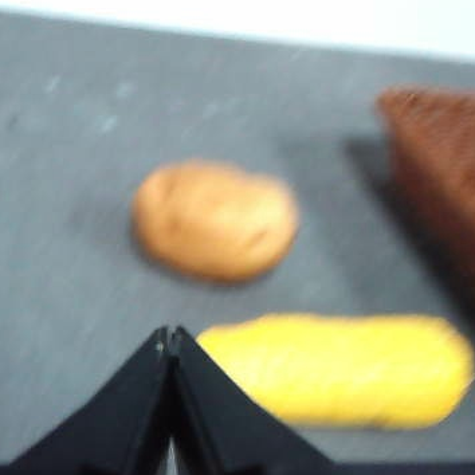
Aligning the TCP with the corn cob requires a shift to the right.
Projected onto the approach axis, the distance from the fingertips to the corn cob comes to 11 cm.
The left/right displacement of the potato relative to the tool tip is 2 cm right.
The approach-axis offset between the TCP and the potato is 19 cm.
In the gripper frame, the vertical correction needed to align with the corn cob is 8 cm down.
